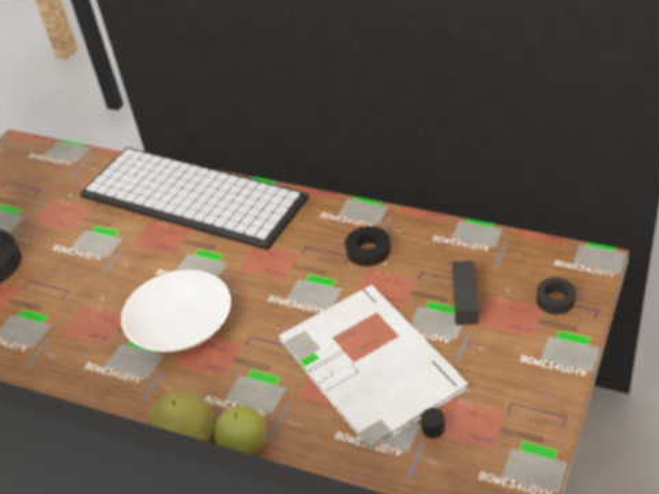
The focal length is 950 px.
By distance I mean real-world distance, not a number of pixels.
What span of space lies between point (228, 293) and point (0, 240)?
15.47 inches

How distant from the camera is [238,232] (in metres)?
1.47

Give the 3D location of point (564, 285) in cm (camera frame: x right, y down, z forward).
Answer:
(32.7, 5.3, 130.2)

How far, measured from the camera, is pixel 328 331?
1306mm

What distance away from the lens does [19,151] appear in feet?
5.62

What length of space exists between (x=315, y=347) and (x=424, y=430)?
0.662 feet

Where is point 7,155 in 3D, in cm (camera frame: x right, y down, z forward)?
(-56.2, -16.0, 170.9)

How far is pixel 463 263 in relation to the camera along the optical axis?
4.398 ft

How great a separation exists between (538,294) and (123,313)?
22.66 inches

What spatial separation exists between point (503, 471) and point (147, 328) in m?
0.54

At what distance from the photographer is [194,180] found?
157.1cm

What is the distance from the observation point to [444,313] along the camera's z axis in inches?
51.84

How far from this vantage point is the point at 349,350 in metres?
1.28

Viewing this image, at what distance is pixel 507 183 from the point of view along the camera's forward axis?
1816mm

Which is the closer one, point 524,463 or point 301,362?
point 524,463

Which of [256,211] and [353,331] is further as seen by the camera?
[256,211]
